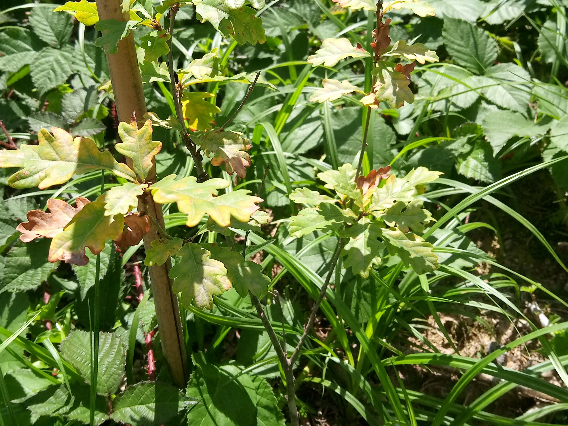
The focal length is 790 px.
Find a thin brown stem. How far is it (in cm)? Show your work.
Pixel: (179, 109)
Edge pixels: (170, 8), (197, 181)
Span in pixels = sqrt((197 - 170)^2 + (181 - 8)^2) = 175 px
Actual span ≈ 11.0 cm
Depth = focal length * actual span / span in pixels = 790 * 11.0 / 175 = 49.7 cm
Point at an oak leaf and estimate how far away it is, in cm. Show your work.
Pixel: (85, 234)
Edge pixels: (50, 261), (120, 216)
Span in pixels = sqrt((120 - 50)^2 + (261 - 216)^2) = 83 px
Actual span ≈ 4.5 cm
Depth = focal length * actual span / span in pixels = 790 * 4.5 / 83 = 42.8 cm
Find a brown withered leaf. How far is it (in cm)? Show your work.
Pixel: (49, 219)
Edge pixels: (19, 237), (87, 198)
Span in pixels = sqrt((87 - 19)^2 + (237 - 198)^2) = 78 px
Actual span ≈ 4.5 cm
Depth = focal length * actual span / span in pixels = 790 * 4.5 / 78 = 45.6 cm
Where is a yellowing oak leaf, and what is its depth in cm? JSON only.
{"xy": [54, 159], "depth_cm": 44.9}
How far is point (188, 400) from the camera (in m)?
0.604
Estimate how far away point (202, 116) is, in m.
0.499
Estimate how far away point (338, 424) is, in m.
0.696
